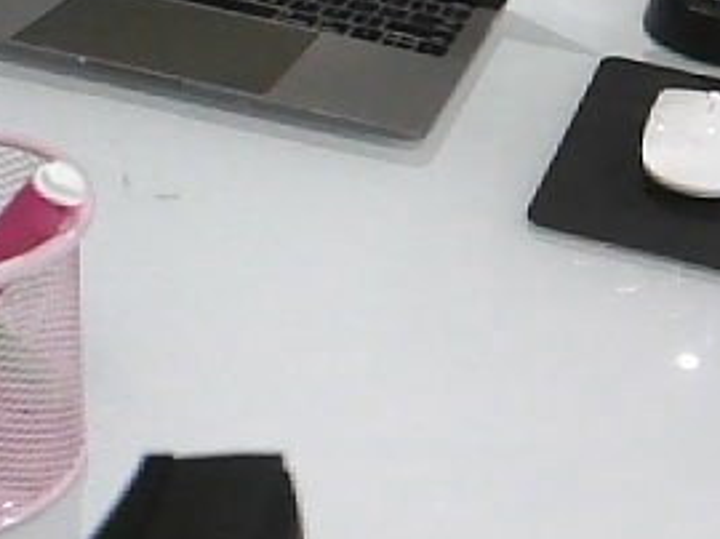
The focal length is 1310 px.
the spot at pixel (716,513) z distance from camera (inches)	17.7
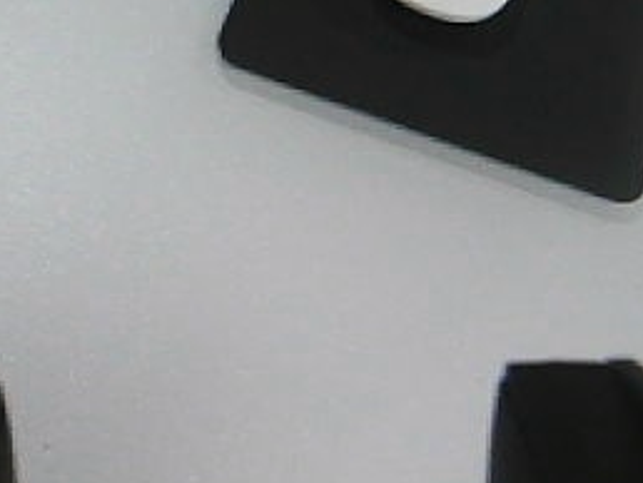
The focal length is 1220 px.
the spot at pixel (502,436) z distance from camera (inches)	4.4
